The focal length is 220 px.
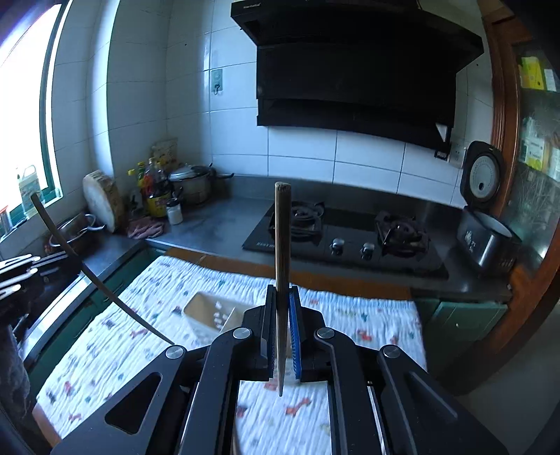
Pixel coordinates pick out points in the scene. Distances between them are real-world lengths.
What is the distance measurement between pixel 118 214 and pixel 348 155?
1070 millimetres

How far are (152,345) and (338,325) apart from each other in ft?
1.372

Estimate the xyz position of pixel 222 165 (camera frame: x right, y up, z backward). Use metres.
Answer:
(-0.313, 0.405, -1.115)

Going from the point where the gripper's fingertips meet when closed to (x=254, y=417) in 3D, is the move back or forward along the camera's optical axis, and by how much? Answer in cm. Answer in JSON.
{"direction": "forward", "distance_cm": 13.4}

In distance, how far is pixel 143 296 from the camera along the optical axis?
0.494 m

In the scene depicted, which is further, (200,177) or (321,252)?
(200,177)

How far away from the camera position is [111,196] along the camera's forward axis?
2.223 ft

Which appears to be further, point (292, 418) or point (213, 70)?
point (213, 70)

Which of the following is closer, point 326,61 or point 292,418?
point 292,418

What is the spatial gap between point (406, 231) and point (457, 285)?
1.003 ft

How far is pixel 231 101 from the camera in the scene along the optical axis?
36.09 inches

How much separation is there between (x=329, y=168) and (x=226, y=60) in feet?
2.597

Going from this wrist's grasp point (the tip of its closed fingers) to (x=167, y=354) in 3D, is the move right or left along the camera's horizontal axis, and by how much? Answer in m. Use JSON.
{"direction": "left", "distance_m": 0.042}

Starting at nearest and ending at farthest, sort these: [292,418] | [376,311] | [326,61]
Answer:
[292,418]
[376,311]
[326,61]

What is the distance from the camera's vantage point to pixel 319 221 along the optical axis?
0.806 metres

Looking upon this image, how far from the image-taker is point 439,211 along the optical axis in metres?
0.880

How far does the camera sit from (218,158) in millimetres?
1101

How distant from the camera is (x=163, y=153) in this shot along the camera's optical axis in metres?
1.049

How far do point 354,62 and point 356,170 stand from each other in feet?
1.696

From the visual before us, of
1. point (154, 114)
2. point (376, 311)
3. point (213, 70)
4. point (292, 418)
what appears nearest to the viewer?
point (292, 418)

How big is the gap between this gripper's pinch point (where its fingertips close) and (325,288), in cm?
45.3

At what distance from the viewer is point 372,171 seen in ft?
3.039

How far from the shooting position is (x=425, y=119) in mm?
655

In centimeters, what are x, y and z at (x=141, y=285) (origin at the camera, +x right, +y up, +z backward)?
(-40.7, -13.7, -53.1)

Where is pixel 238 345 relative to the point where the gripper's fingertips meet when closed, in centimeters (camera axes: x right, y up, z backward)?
(-1.7, -0.4, 5.5)

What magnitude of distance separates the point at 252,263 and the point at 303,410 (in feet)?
1.467

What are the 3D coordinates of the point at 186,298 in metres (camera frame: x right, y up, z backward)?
(-0.240, -0.155, -0.504)
